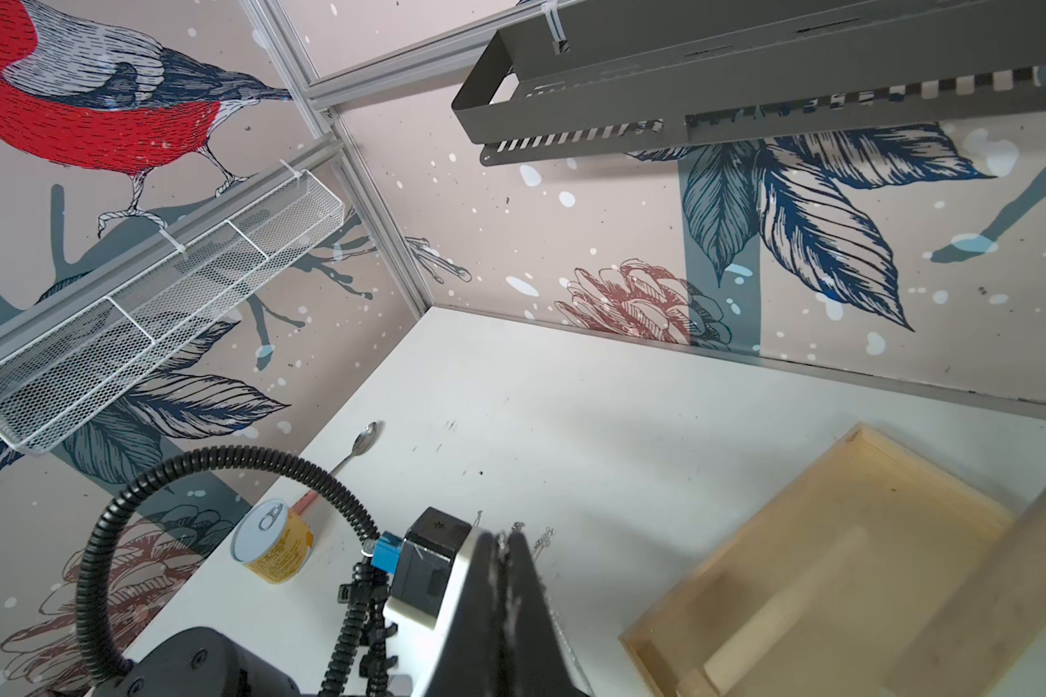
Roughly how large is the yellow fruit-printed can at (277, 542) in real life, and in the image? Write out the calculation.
True size ≈ 9.4 cm
Endpoints: (243, 518), (303, 561)
Apparent size = √((303 − 243)² + (561 − 518)²) = 74 px
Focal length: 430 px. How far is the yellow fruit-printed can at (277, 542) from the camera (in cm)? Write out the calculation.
Depth = focal length × true size ÷ apparent size = 430 × 9.4 ÷ 74 = 54.6 cm
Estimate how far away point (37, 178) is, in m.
0.490
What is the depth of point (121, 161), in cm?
54.4
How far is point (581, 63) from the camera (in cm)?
43.0
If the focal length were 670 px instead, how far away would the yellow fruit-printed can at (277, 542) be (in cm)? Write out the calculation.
Depth = focal length × true size ÷ apparent size = 670 × 9.4 ÷ 74 = 85.1 cm
